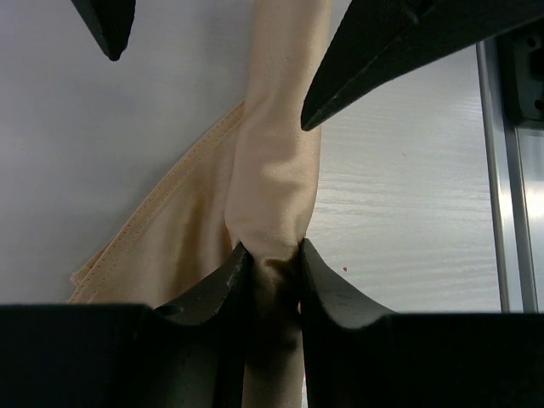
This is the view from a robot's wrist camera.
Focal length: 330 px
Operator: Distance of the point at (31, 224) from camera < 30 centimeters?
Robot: yep
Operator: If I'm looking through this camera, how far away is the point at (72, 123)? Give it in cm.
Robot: 15 centimeters
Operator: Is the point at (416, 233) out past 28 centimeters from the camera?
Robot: nope
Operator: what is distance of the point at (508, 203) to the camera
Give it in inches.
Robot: 7 inches
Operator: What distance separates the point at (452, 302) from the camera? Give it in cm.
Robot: 17 centimeters
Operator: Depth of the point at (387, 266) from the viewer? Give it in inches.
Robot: 7 inches
